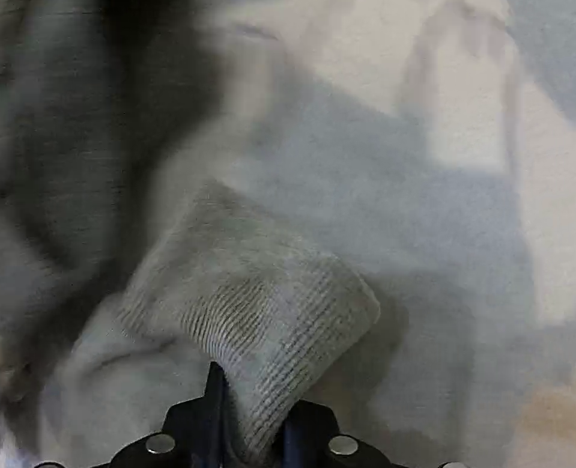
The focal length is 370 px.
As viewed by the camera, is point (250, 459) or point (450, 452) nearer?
point (250, 459)

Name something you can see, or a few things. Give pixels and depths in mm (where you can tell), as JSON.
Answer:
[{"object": "leaf-print bed sheet", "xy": [546, 132], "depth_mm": 132}, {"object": "checked garment", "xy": [6, 162]}]

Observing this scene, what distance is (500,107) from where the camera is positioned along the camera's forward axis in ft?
0.454

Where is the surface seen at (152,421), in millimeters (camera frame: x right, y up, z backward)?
(-55, -77, -131)

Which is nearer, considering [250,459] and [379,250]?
[250,459]

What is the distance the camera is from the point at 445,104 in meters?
0.146

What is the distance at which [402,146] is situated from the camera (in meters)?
0.150

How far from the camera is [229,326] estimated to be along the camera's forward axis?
108 millimetres

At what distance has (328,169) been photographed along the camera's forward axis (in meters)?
0.155

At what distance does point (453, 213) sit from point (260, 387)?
0.336ft

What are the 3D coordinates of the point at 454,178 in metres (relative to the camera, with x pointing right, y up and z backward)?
(0.070, 0.025, -0.143)

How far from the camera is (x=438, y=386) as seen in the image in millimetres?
129

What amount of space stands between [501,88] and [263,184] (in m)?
0.118

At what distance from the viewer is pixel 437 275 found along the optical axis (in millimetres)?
140

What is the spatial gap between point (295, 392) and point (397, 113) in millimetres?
121

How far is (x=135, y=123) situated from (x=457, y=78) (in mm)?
144

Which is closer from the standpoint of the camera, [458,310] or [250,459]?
[250,459]

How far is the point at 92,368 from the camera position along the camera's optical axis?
0.141m
